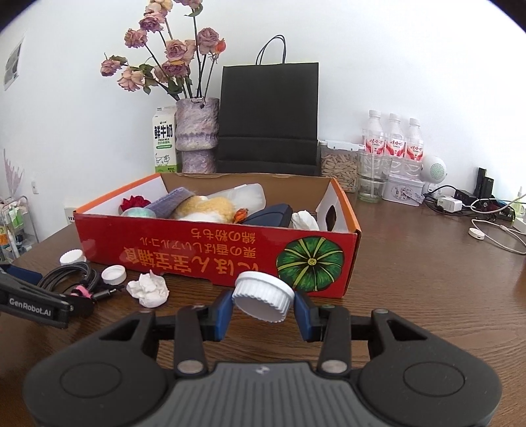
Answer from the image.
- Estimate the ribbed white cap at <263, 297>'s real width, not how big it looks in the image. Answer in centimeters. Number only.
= 3.6
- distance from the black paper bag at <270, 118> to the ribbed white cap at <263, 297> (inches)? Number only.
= 21.0
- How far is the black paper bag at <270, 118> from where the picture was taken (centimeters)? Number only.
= 55.5
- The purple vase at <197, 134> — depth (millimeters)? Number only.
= 598
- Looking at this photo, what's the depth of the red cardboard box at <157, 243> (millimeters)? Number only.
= 229
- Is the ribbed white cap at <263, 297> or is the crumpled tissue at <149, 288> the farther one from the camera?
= crumpled tissue
